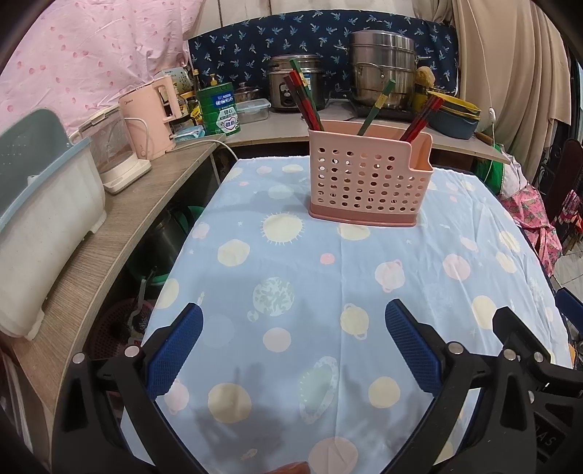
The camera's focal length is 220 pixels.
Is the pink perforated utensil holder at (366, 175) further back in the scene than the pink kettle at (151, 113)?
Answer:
No.
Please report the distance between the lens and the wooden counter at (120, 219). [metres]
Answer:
About 0.347 metres.
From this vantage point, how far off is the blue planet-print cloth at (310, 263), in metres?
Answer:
About 0.296 metres.
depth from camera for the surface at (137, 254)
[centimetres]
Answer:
About 54.0 centimetres.
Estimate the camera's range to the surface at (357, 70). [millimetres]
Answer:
About 651 millimetres.
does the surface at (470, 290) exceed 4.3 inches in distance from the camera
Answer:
Yes.
